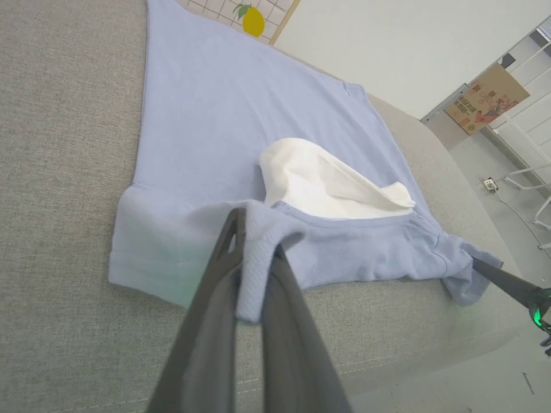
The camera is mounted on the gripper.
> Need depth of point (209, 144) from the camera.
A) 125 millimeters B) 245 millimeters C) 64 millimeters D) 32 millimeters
B) 245 millimeters
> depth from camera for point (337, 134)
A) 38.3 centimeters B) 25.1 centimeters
A) 38.3 centimeters
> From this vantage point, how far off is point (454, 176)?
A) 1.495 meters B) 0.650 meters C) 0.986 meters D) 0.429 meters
B) 0.650 meters
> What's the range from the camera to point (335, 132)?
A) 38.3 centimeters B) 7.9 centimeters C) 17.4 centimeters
A) 38.3 centimeters
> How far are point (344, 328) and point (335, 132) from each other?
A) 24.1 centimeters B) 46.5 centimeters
A) 24.1 centimeters
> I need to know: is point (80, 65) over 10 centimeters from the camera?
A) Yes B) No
A) Yes
